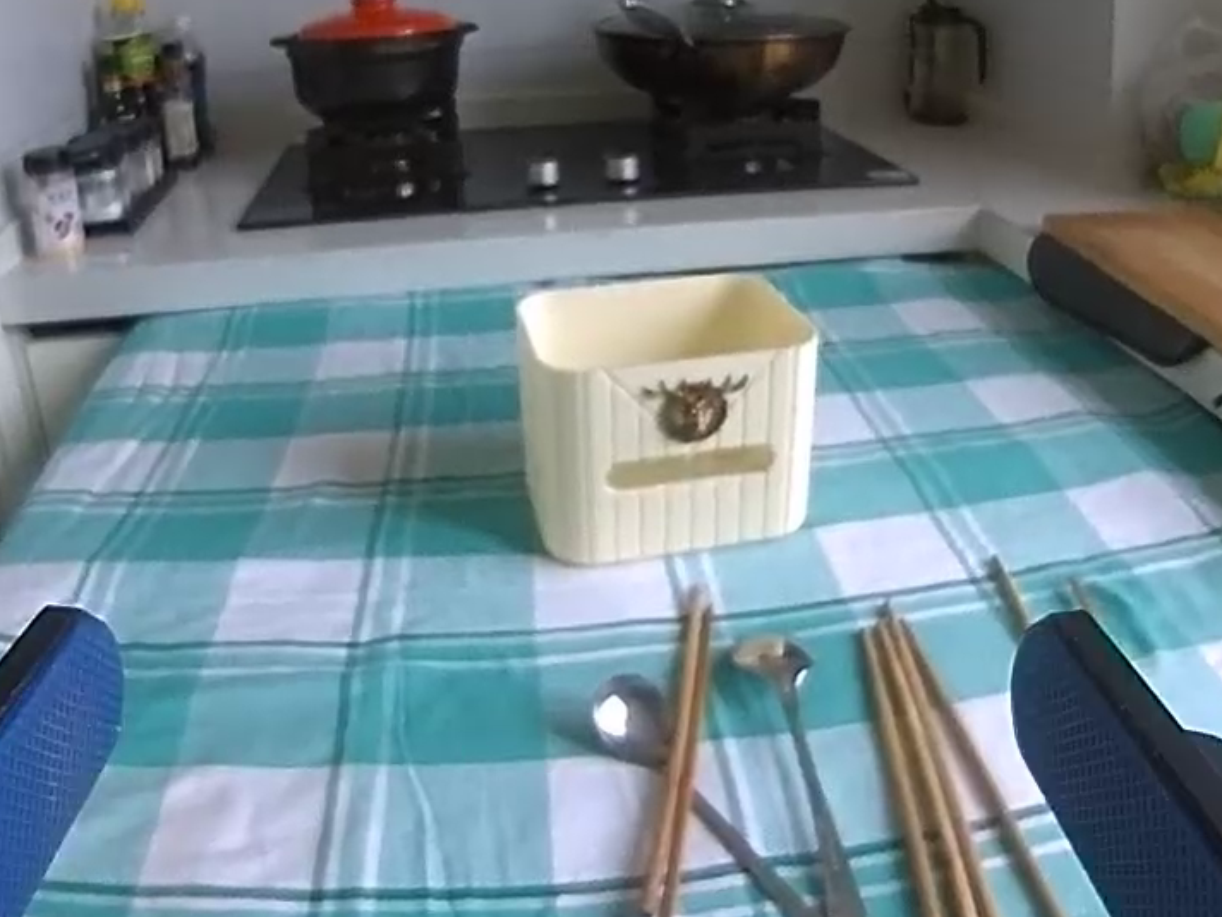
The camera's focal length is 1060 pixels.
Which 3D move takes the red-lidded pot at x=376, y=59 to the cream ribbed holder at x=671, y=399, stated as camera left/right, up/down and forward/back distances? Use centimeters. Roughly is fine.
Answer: 27 to the right, then 34 down, then 61 back
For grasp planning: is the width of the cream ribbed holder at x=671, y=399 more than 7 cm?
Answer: Yes.
